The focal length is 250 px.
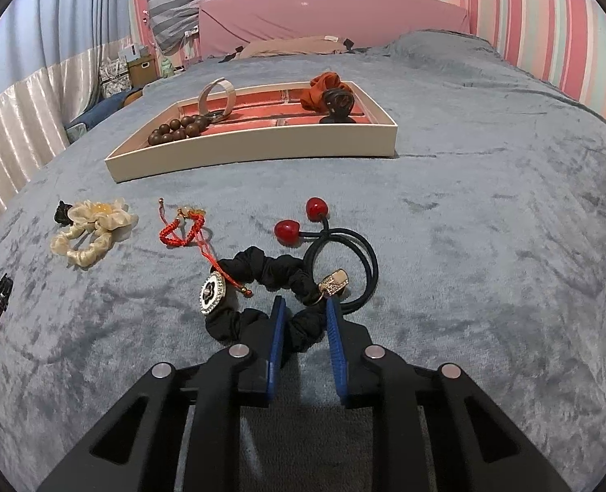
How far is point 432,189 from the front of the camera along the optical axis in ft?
0.640

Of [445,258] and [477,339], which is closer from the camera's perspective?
[477,339]

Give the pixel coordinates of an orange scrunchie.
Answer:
[324,88]

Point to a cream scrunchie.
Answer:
[95,231]

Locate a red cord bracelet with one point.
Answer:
(184, 229)

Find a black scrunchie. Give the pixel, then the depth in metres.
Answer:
(262, 276), 0.134 metres

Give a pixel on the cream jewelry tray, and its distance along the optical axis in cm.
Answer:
[254, 144], 22.4 cm

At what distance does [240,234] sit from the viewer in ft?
0.544

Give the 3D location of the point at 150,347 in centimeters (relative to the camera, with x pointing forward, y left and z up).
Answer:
(10.9, 8.1, -5.4)

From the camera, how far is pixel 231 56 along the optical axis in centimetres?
121.1

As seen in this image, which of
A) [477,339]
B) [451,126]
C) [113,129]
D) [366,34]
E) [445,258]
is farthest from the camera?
[366,34]

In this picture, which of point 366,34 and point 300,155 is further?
point 366,34

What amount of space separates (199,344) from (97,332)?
7.6 cm

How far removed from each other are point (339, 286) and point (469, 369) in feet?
0.274

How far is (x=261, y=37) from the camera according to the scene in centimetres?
129.1

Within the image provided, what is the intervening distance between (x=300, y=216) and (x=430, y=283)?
9.7 cm

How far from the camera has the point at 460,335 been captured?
10.9cm

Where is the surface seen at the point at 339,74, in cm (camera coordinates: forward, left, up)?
(58.7, -10.1, 48.2)

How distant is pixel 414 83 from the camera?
55.1 cm

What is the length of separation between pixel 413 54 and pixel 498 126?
3.206ft

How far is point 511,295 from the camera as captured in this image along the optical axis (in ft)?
0.387

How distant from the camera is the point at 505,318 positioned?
110mm

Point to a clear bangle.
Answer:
(217, 93)
